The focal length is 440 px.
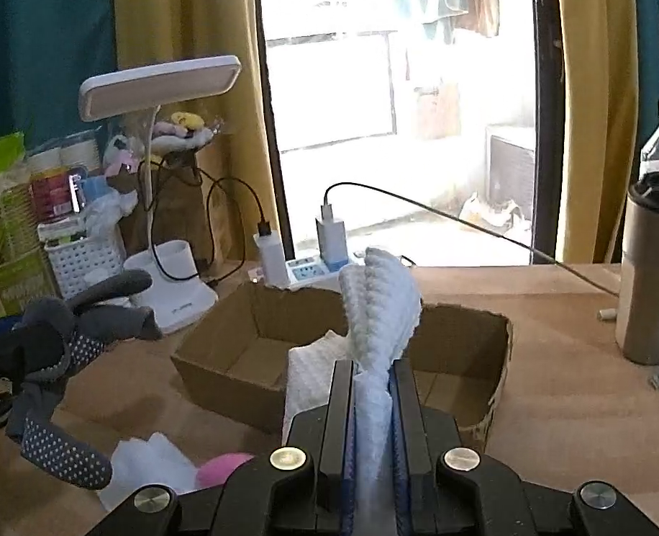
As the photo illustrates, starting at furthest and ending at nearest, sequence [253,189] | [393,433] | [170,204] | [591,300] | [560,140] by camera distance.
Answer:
[560,140] > [253,189] > [170,204] > [591,300] > [393,433]

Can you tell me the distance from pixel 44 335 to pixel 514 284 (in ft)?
1.58

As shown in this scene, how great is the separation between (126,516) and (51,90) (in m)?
0.79

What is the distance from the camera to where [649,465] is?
238 mm

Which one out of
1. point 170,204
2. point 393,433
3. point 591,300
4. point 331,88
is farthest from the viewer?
point 331,88

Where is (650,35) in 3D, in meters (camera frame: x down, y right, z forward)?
(-0.549, 0.743, 0.735)

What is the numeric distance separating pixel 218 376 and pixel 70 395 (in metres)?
0.22

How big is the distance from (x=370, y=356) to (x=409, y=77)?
7.297ft

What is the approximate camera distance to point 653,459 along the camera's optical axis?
24.1 centimetres

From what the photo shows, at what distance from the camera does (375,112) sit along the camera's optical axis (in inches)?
85.67

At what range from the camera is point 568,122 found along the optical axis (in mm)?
854

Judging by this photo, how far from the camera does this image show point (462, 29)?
146.5cm

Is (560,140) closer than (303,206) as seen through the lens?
Yes

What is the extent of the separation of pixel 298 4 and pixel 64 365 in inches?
78.37

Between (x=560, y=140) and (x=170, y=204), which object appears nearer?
(x=170, y=204)

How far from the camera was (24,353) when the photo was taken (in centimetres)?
16.0

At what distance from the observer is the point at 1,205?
435 millimetres

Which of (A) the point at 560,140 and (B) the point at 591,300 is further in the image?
(A) the point at 560,140

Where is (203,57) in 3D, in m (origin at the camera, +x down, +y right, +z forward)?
(-0.327, -0.205, 0.624)

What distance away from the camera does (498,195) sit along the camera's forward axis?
2251 millimetres

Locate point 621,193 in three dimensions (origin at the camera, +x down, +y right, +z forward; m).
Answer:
(-0.179, 0.704, 0.898)

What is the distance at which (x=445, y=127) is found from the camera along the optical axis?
7.136 feet

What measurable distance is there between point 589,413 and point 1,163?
0.69 metres
